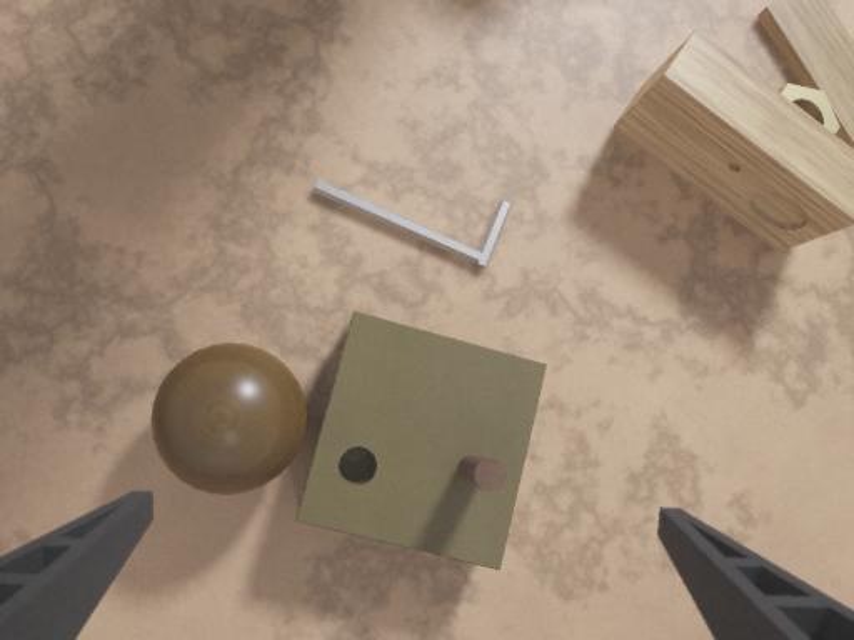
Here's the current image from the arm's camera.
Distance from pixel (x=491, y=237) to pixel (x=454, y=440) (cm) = 9.6
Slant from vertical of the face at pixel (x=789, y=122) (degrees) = 90
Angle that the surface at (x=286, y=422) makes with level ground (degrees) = 51
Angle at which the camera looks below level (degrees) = 78
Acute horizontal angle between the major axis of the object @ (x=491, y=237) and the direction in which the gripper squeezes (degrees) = 21
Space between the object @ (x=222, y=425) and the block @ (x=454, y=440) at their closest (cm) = 0.5
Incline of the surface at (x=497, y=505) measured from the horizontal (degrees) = 0
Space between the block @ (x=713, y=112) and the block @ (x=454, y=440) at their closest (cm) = 12.1
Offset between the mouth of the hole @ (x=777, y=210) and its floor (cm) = 0.4
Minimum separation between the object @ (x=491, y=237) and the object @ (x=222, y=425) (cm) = 7.6
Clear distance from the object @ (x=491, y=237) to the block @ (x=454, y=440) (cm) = 3.9
